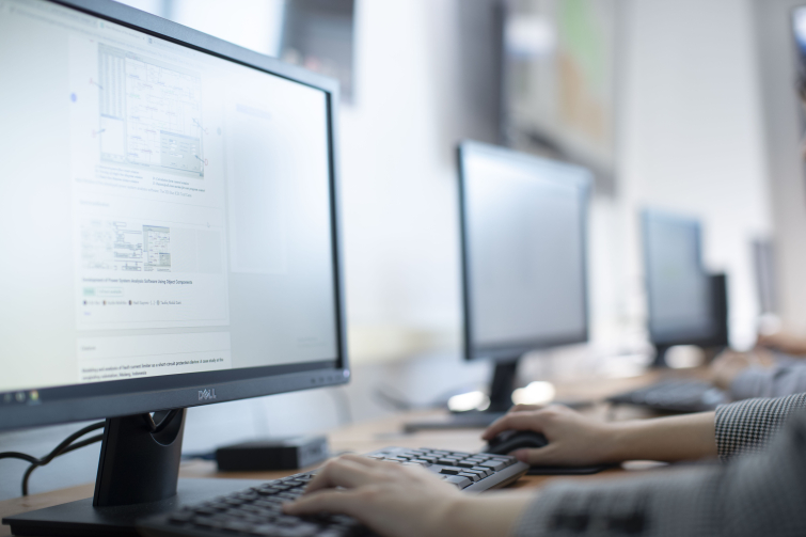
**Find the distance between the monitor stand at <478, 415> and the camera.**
About 171.4 centimeters.

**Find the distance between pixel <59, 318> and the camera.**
About 108.1 centimeters.

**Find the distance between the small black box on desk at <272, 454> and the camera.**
About 139.3 centimeters.

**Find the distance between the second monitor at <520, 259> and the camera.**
About 185.2 centimeters.

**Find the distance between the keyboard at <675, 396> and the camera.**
About 178.3 centimeters.

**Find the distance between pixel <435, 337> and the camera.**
About 206.5 centimeters.

